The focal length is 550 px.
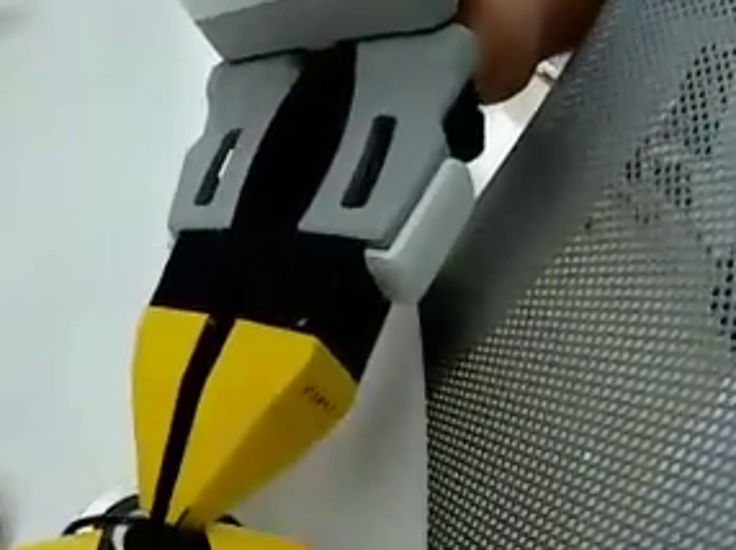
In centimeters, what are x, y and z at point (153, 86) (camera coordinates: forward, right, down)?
(39.4, -16.4, -15.4)

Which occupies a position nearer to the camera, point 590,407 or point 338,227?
point 338,227

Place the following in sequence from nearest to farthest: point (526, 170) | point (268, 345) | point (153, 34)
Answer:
point (268, 345) → point (526, 170) → point (153, 34)

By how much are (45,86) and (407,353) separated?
1.262 feet

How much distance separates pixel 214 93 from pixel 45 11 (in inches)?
28.73

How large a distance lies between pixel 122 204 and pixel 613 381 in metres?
0.233

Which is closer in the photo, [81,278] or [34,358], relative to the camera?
[34,358]

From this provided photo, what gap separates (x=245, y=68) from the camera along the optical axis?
0.507 feet

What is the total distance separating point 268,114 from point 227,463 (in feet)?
0.300

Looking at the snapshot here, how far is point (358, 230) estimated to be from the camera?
4.32 inches

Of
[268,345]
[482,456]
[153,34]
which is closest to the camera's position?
[268,345]

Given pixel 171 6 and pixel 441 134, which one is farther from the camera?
pixel 171 6

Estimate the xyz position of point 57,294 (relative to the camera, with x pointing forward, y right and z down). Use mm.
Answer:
(195, -124, 8)

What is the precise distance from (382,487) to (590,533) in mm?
68

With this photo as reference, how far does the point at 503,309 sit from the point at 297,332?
0.138m

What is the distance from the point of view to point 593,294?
0.602ft

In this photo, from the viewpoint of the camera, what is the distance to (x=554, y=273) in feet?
0.670

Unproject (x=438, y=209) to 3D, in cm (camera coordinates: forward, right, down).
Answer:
(11.3, 1.5, -1.3)

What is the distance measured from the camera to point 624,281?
6.81 inches

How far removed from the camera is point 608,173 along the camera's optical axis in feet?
0.625

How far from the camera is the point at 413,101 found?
0.400 ft

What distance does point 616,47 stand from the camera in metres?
0.183

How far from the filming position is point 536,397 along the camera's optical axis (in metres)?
0.184
